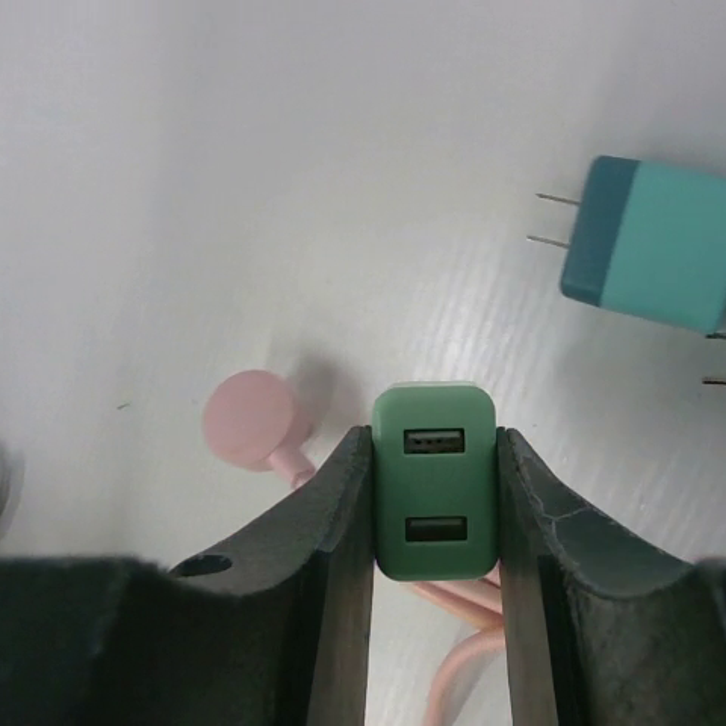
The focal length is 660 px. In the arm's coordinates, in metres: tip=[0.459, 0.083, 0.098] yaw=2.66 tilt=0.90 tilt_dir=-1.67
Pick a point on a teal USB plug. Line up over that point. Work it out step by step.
Teal USB plug: at (431, 416)
Spot straight below the gripper: (539, 400)
Offset right in the picture ≈ 0.007 m (as if seen from straight overhead; perspective puts the point's pixel left of the landing spot)
Offset up in the picture ≈ 0.008 m (as if seen from straight overhead; perspective puts the point's pixel below the landing spot)
Picture right, in the arm's axes = (cos(yaw), sin(yaw)) = (cos(2.66), sin(2.66)) = (-0.886, 0.463)
Picture up, in the arm's axes = (-sin(yaw), cos(yaw)) = (-0.463, -0.886)
Move = offset right × picture right + offset up × picture up = 0.007 × (-0.886, 0.463) + 0.008 × (-0.463, -0.886) = (-0.010, -0.004) m
New position = tip + move = (0.459, 0.083) + (-0.010, -0.004) = (0.449, 0.079) m
Length of the move = √((-0.010)² + (-0.004)²) = 0.011 m
Lined up already (within 0.02 m)? 0.011 < 0.02, so yes
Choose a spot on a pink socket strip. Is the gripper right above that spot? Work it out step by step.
Pink socket strip: at (257, 427)
Spot straight below the gripper: (539, 400)
Offset right in the picture ≈ -0.097 m
Offset up in the picture ≈ -0.011 m
Picture right, in the arm's axes = (cos(yaw), sin(yaw)) = (cos(2.66), sin(2.66)) = (-0.886, 0.463)
Picture up, in the arm's axes = (-sin(yaw), cos(yaw)) = (-0.463, -0.886)
Move = offset right × picture right + offset up × picture up = -0.097 × (-0.886, 0.463) + (-0.011) × (-0.463, -0.886) = (0.091, -0.035) m
New position = tip + move = (0.459, 0.083) + (0.091, -0.035) = (0.550, 0.048) m
Length of the move = √(0.091² + (-0.035)²) = 0.097 m
Lined up (within 0.02 m)? 0.097 ≥ 0.02, so no
